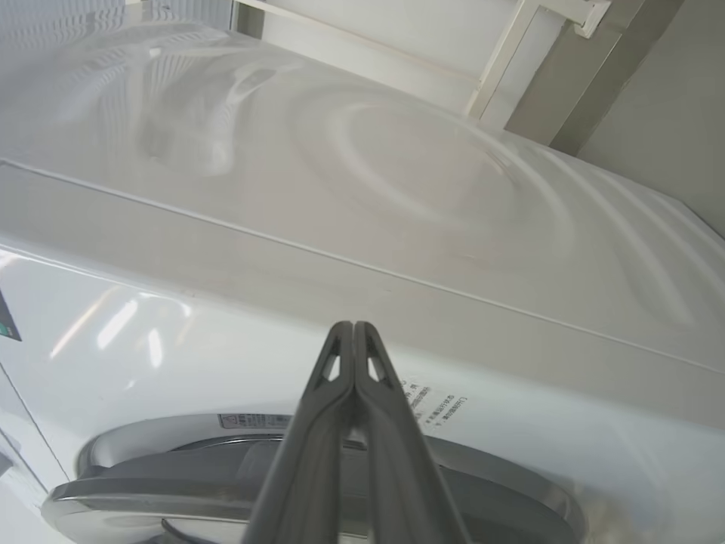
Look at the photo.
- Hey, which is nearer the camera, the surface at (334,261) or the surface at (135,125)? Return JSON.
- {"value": "surface at (334,261)"}
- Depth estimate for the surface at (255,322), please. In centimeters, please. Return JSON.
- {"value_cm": 16.0}
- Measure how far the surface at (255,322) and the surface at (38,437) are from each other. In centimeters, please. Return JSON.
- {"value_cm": 23.0}
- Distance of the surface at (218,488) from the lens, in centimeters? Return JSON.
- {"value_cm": 19.8}
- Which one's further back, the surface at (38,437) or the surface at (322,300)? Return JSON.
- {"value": "surface at (38,437)"}
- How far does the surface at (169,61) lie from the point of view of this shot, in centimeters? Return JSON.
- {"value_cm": 30.6}
